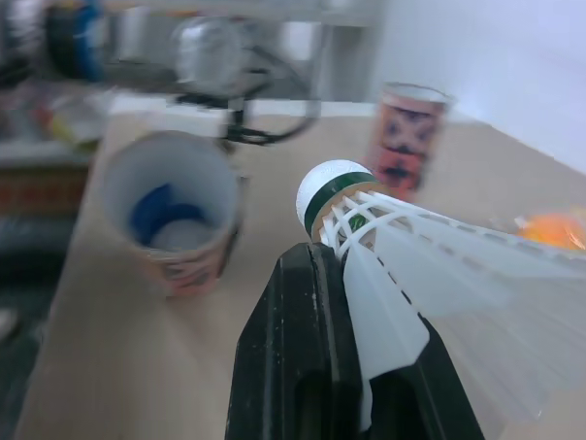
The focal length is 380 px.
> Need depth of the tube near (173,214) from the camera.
28.2 centimetres
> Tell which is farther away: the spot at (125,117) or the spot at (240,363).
the spot at (125,117)
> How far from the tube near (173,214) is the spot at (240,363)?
23.8 centimetres
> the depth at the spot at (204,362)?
24.2 centimetres
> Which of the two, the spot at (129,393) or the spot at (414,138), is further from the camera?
the spot at (414,138)
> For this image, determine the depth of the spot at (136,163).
25.1 centimetres
